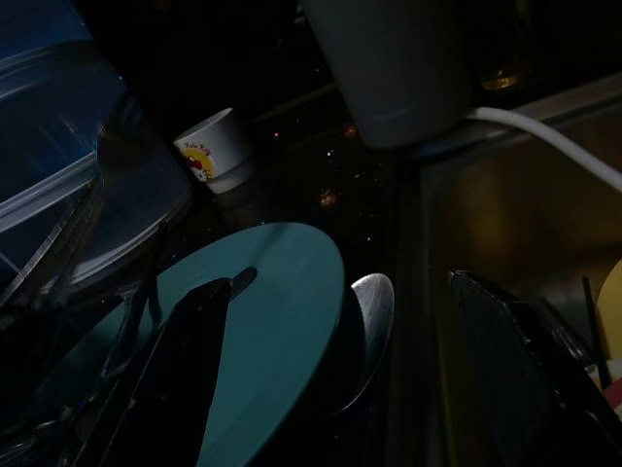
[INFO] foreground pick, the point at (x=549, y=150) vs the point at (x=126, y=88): point at (x=549, y=150)
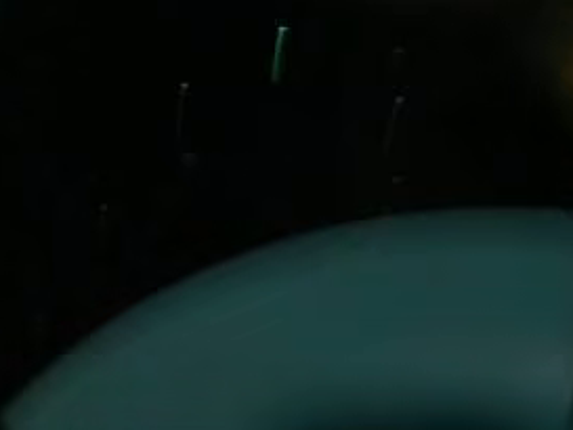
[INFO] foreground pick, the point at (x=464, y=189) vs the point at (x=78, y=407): point at (x=78, y=407)
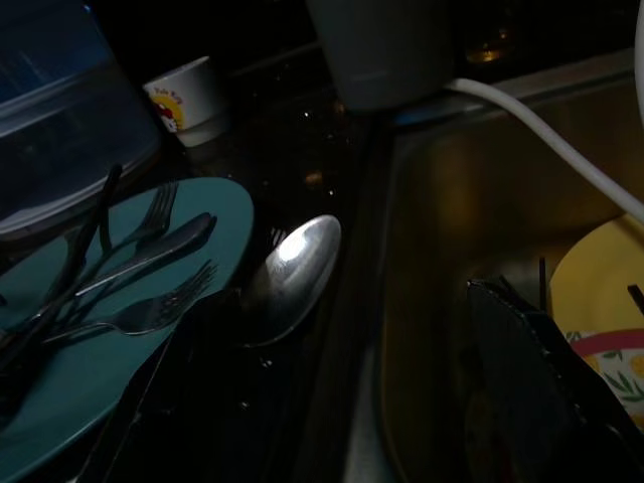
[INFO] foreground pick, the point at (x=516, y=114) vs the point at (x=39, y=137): point at (x=516, y=114)
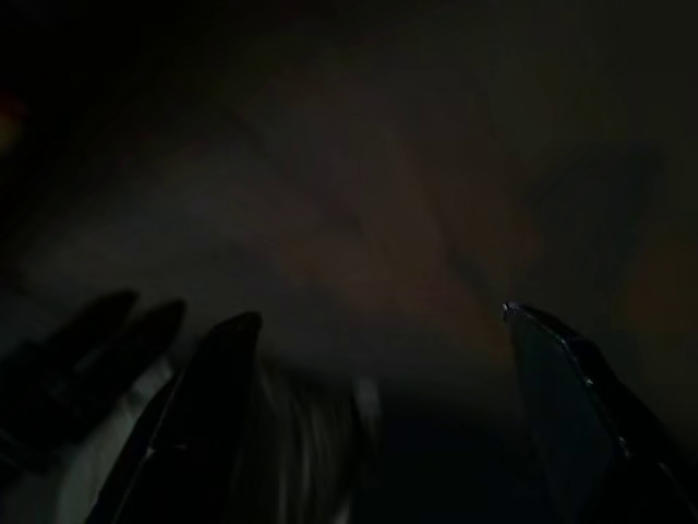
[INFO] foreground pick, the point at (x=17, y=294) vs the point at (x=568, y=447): point at (x=568, y=447)
